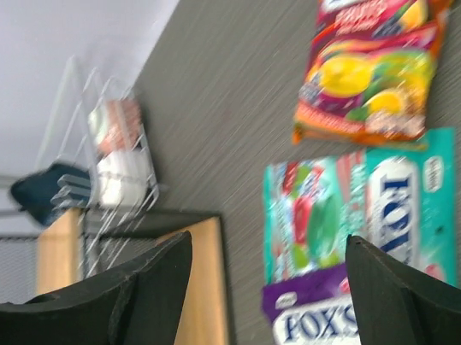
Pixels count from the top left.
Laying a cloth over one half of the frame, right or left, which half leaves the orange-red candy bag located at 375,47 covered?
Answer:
right
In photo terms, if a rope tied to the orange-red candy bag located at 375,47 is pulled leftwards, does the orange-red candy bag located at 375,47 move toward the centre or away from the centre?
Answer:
toward the centre
